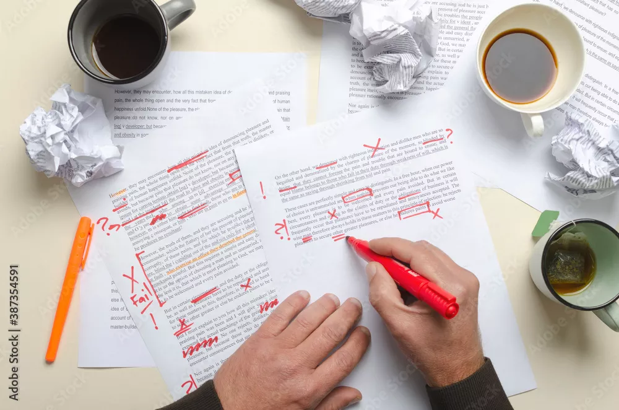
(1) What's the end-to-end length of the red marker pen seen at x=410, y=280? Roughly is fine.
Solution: 11 cm.
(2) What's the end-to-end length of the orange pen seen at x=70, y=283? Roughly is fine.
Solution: 14 cm.
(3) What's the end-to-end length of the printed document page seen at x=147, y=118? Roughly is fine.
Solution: 33 cm.
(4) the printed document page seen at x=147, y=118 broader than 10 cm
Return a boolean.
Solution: True
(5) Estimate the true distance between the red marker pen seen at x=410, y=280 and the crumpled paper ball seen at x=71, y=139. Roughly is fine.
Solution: 33 cm.
